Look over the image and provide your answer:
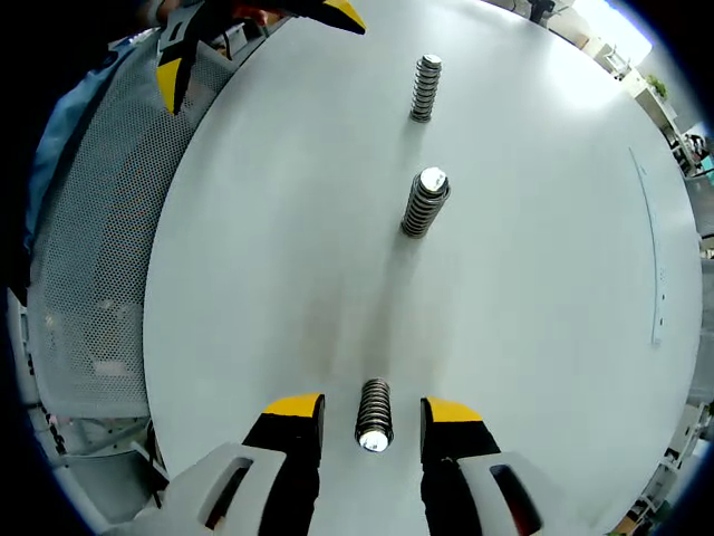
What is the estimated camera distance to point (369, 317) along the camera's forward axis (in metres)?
0.14

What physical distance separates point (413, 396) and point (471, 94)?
0.25 metres

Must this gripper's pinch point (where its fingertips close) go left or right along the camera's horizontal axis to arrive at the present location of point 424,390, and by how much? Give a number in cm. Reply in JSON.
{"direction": "right", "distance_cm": 3.2}

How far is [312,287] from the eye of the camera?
0.14m

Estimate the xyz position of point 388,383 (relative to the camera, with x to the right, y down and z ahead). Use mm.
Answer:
(13, 61, 137)

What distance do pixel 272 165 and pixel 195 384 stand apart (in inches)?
7.28

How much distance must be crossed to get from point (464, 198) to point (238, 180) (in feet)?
0.55

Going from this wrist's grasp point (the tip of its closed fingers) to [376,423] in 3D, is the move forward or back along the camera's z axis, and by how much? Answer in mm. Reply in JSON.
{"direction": "back", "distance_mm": 40}

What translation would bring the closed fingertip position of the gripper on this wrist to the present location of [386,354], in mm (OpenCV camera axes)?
(7, -20, 14)

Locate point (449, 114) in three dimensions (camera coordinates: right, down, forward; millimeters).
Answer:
(66, -138, 147)

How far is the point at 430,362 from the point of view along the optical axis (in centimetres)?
13.7

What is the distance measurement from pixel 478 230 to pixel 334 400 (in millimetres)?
145

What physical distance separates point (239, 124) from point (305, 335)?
19.6cm

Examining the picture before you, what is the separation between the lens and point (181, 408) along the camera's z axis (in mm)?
143

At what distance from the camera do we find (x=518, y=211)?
14.0 centimetres

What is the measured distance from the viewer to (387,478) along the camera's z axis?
13.2 cm

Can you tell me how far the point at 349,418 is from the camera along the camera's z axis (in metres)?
0.14

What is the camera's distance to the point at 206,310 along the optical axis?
147mm

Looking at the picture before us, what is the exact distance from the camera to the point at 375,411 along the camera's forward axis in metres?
0.10

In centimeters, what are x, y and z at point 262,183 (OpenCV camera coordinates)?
(-7.7, -7.4, 15.0)

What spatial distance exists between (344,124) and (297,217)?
0.08 meters

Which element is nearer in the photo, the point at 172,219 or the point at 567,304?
the point at 567,304

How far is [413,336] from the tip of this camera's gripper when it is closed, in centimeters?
4.1
